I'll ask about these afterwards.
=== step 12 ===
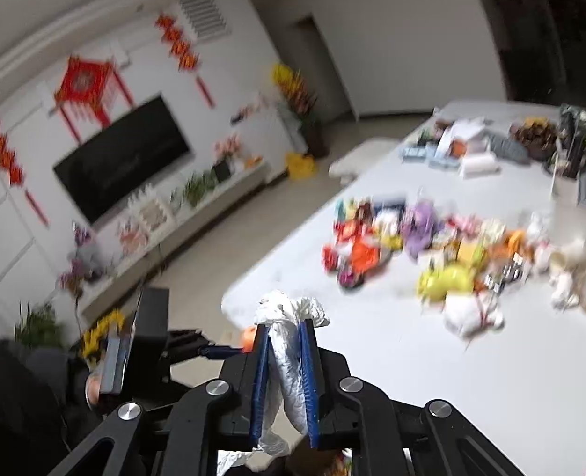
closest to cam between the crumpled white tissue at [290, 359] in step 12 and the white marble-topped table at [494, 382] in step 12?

The crumpled white tissue.

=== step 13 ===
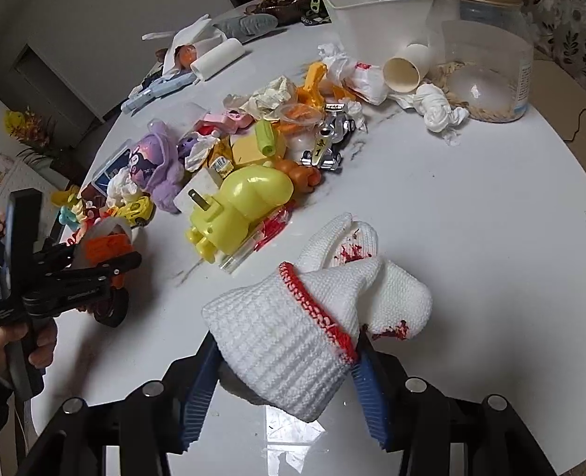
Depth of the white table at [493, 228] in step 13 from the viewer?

0.6 ft.

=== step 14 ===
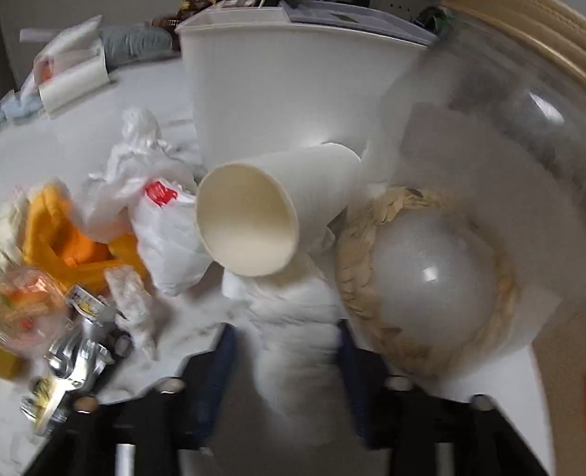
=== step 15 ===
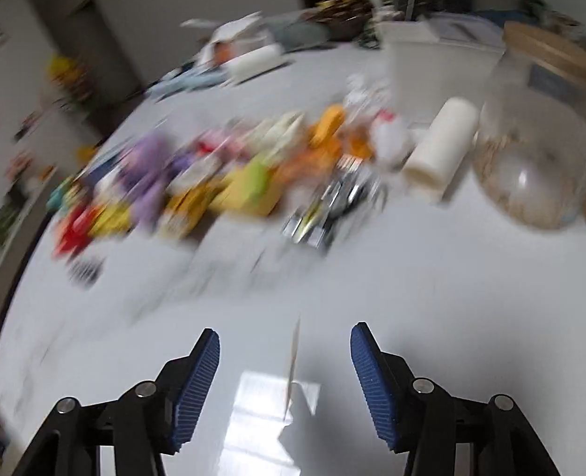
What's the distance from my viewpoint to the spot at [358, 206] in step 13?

The spot at [358, 206] in step 13 sits about 0.8 ft away.

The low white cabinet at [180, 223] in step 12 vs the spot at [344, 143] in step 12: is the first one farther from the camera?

No

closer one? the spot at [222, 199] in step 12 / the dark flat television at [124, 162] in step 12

I'd say the dark flat television at [124, 162] in step 12.

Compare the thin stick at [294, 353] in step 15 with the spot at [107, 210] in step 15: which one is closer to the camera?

The nearer one is the thin stick at [294, 353] in step 15.

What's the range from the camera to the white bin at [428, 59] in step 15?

I'd estimate 0.7 ft.

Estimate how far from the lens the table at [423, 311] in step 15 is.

Approximately 0.5 ft.

